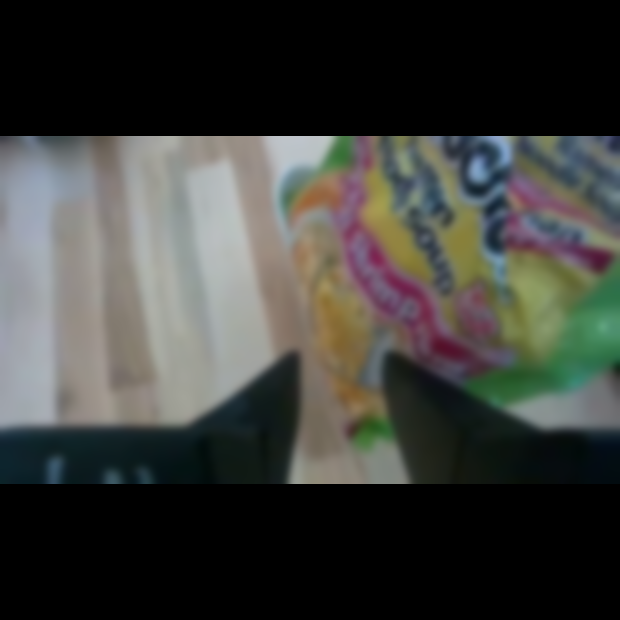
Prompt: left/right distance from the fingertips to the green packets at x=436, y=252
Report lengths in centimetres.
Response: Right 2.7 centimetres.

